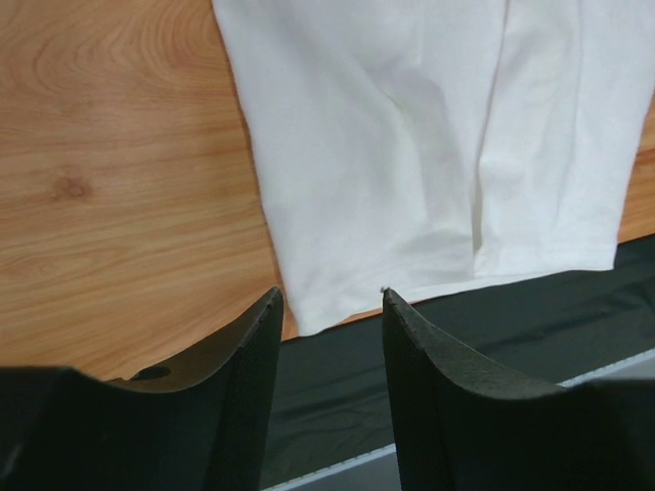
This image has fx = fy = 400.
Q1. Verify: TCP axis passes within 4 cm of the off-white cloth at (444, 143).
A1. No

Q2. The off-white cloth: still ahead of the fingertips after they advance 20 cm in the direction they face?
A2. No

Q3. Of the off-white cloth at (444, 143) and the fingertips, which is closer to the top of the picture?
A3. The off-white cloth at (444, 143)

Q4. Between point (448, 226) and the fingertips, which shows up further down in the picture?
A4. The fingertips

